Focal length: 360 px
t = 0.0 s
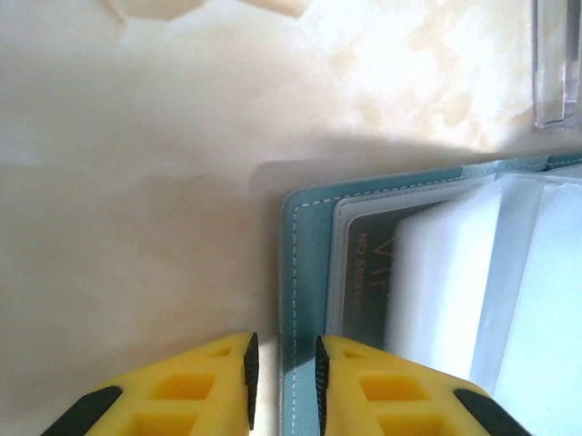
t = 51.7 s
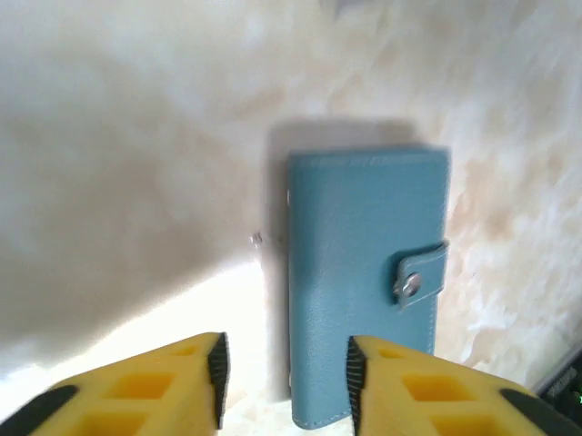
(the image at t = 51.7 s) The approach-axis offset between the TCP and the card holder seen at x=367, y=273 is 4.2 centimeters.
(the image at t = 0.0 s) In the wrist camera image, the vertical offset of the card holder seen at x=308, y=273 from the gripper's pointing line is 2.3 centimeters up.
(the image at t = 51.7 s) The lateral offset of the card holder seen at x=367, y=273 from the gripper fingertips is 2.9 centimeters right.
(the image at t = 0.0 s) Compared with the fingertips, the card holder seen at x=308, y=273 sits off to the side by 0.5 centimeters right.
